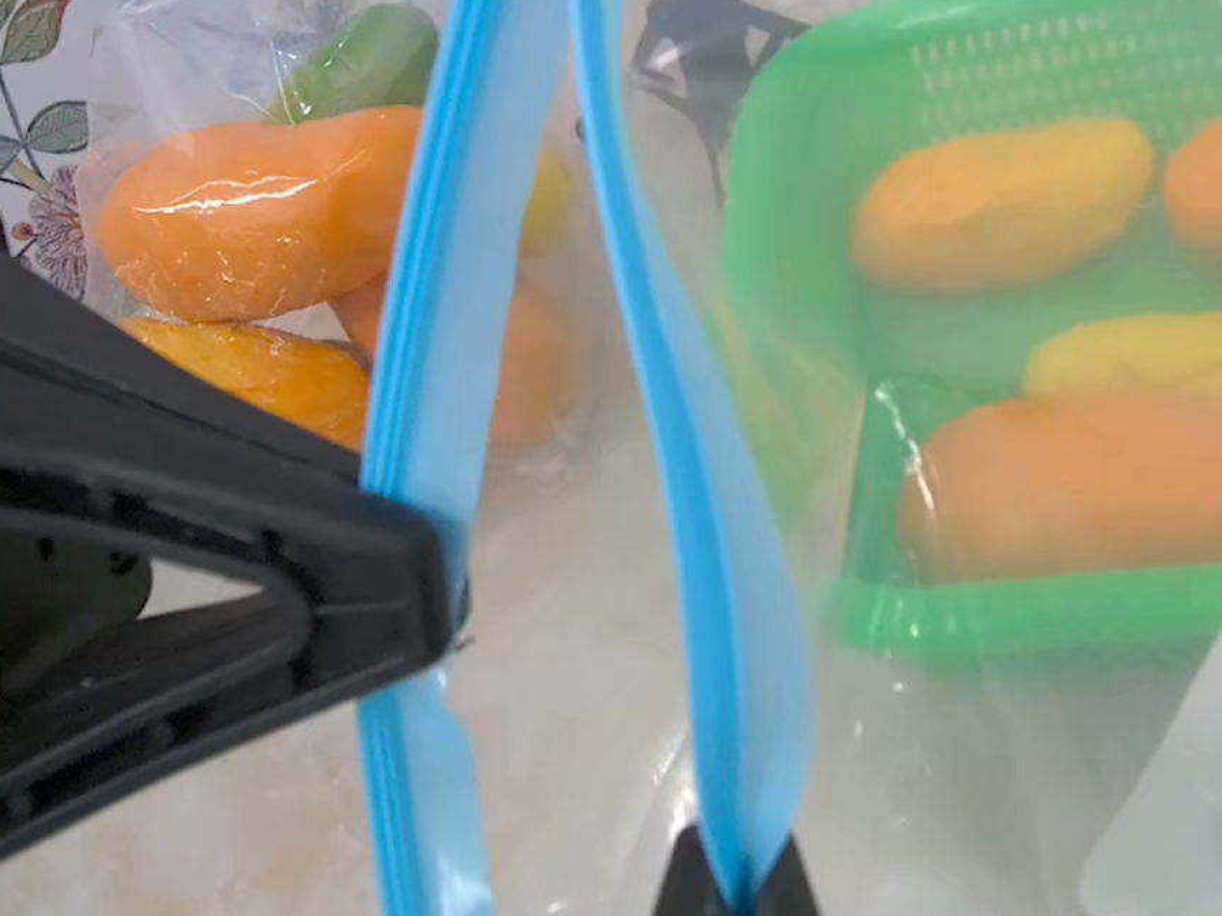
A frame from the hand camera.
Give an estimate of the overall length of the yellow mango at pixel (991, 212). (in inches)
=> 4.4 inches
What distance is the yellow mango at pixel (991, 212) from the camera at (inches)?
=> 14.2 inches
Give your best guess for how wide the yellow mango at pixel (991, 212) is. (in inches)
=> 2.3 inches
